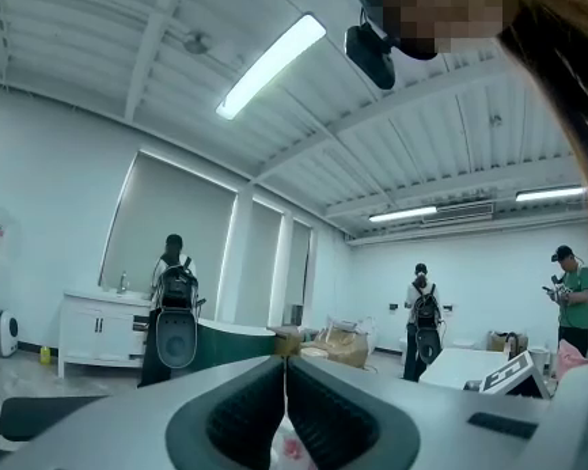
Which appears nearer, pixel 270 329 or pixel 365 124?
pixel 365 124

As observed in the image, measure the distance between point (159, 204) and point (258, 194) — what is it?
174.7 centimetres

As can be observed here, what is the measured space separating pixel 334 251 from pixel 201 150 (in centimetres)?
375.6

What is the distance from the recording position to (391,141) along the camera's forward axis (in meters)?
2.533

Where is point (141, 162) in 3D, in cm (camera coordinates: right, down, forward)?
(-211.6, -107.1, 243.0)

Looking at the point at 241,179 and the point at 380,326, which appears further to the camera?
the point at 380,326

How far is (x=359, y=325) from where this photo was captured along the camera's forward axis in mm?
2934

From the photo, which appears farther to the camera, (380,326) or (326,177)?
(380,326)

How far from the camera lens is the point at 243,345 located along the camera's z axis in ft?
7.444

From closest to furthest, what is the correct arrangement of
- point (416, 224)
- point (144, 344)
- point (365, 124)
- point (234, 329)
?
point (144, 344) < point (365, 124) < point (234, 329) < point (416, 224)

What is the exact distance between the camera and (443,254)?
4066 mm

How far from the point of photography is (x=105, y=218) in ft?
6.596

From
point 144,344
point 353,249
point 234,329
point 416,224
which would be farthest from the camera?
point 353,249

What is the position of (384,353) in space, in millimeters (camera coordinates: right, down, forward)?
(2186, 2766, 4155)

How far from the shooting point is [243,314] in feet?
10.880

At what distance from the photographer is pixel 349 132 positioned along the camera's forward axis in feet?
7.394

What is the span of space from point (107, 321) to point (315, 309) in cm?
380.5

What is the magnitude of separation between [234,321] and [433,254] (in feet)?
14.702

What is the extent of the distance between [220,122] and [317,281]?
358.9 centimetres

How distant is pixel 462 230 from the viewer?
3.636 meters

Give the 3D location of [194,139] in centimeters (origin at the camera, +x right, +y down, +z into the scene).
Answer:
(-140.7, -140.8, 267.3)

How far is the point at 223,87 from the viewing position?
1.969 m

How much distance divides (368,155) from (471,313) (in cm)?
378.7
